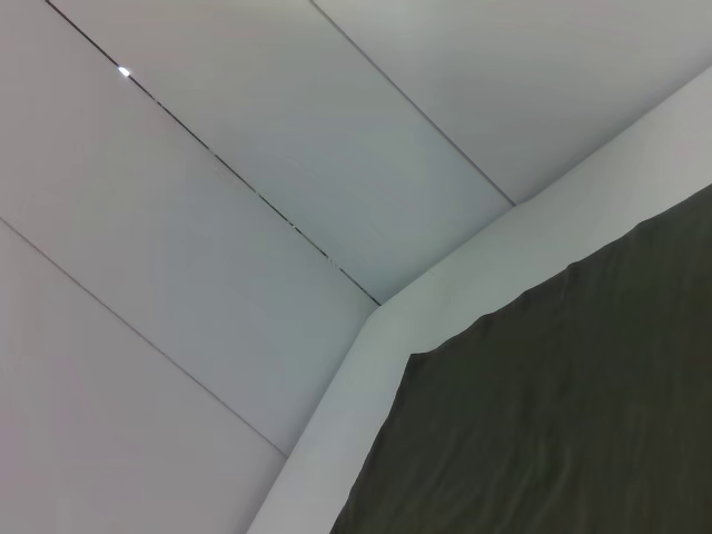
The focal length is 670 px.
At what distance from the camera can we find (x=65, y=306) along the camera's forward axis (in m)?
1.006

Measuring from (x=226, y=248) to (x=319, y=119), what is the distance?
0.285 m

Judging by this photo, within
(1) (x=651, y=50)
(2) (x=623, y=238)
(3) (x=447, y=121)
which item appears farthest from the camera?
(3) (x=447, y=121)

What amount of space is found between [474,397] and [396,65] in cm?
54.6

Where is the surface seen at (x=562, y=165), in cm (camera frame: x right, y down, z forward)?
(29.6, -15.5, 100.3)

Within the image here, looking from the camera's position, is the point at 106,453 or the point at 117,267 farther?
the point at 117,267

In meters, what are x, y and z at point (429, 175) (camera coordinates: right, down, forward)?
(0.111, -0.157, 1.112)

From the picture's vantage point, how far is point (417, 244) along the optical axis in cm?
121.5

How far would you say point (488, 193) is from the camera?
108.7cm

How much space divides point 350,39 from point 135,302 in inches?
20.73

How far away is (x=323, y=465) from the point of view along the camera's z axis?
0.924 meters

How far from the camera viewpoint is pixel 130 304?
106.5 cm

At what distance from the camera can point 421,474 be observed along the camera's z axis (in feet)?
2.167

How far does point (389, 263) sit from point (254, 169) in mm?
309

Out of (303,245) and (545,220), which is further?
(303,245)

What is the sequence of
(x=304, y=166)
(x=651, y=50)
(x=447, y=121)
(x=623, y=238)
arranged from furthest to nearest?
(x=304, y=166) → (x=447, y=121) → (x=651, y=50) → (x=623, y=238)

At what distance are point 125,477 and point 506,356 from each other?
0.573 meters

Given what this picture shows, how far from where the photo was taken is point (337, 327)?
127.7 centimetres

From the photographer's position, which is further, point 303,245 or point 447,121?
point 303,245

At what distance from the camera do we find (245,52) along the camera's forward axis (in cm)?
110.8

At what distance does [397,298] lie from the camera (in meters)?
1.255

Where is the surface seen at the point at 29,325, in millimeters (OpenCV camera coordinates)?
(-473, 79, 966)

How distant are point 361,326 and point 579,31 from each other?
0.662 meters
